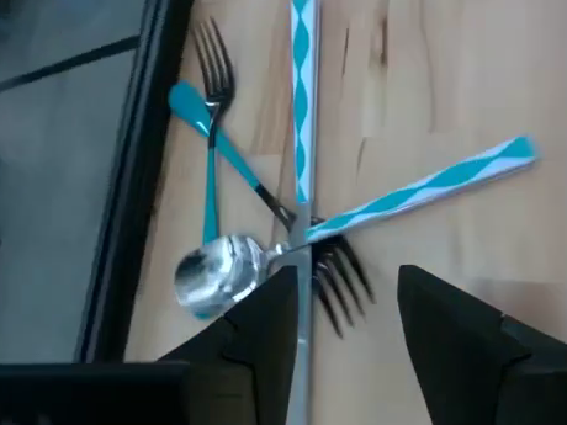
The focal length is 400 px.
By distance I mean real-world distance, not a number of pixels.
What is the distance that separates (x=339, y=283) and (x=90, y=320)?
6.20 inches

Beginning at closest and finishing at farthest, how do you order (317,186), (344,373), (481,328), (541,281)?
(481,328) < (541,281) < (344,373) < (317,186)

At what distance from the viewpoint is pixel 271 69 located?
0.768 feet

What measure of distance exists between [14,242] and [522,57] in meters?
2.52

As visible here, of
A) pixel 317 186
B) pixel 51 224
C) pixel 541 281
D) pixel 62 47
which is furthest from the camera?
pixel 62 47

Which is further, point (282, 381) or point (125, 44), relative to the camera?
point (125, 44)

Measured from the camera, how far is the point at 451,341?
2.86 inches

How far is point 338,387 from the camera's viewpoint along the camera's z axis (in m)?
0.17

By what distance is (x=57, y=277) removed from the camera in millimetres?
1891

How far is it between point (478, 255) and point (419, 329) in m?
0.08

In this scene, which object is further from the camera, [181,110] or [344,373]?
[181,110]

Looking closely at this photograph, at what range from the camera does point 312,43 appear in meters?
0.21

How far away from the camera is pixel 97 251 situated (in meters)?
0.25

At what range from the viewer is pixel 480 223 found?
0.505ft

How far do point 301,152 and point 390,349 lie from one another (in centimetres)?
10.1

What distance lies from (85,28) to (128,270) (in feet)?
8.16

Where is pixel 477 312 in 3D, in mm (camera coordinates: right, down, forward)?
(37, 19, 73)

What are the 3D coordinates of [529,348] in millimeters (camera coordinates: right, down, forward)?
(39, 21, 60)

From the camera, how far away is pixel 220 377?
0.149ft

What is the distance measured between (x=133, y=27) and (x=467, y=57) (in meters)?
2.17

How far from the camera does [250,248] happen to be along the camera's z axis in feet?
0.67

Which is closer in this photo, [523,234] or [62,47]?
[523,234]

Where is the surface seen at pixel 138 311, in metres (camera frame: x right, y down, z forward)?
(-0.088, 0.060, 0.249)
